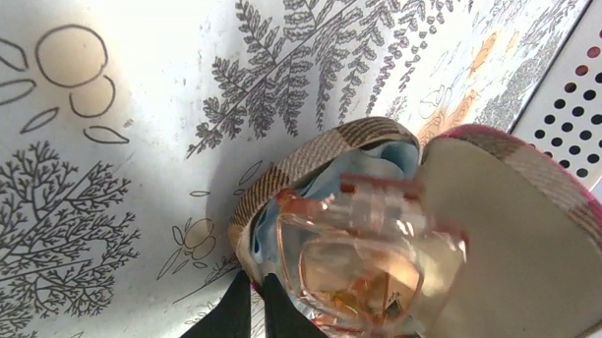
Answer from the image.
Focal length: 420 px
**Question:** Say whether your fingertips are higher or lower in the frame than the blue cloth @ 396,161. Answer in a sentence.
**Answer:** In the frame, the fingertips appear lower than the blue cloth @ 396,161.

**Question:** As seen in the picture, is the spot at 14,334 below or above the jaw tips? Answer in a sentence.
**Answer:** In the picture, the spot at 14,334 is below the jaw tips.

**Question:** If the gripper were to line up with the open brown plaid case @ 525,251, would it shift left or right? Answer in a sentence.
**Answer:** To bring the tool in line with the open brown plaid case @ 525,251, nudge it right.

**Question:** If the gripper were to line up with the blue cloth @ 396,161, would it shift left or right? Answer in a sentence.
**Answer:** To bring the tool in line with the blue cloth @ 396,161, nudge it right.

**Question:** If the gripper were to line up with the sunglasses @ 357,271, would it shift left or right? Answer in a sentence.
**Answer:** To bring the tool in line with the sunglasses @ 357,271, nudge it right.

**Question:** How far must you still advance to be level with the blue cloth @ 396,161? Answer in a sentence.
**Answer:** Moving straight along its axis, the tool tip reaches the level of the blue cloth @ 396,161 after 1.4 centimetres.

